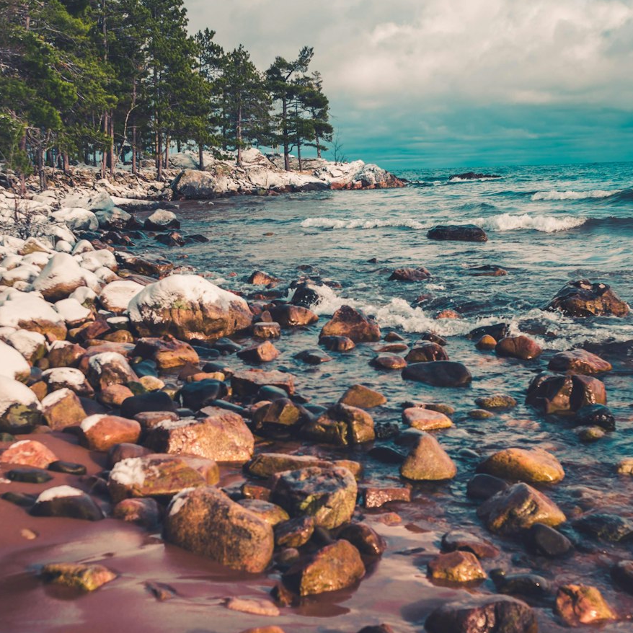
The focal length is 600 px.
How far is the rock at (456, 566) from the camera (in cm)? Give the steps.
Endpoints: (426, 572), (480, 563)
Real size ≈ 32.3 cm
Size in the image = √((480 - 426)² + (572 - 563)²) = 55 px
Depth = focal length · real size / size in the image = 600 · 32.3 / 55 = 352.4 cm
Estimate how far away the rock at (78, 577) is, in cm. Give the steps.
Endpoints: (41, 574), (115, 578)
Real size ≈ 37.7 cm
Size in the image = √((115 - 41)² + (578 - 574)²) = 74 px
Depth = focal length · real size / size in the image = 600 · 37.7 / 74 = 305.7 cm
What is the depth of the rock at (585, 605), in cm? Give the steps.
Endpoints: (555, 613), (615, 613)
Real size ≈ 32.0 cm
Size in the image = 615 - 555 = 60 px
Depth = focal length · real size / size in the image = 600 · 32.0 / 60 = 320.0 cm
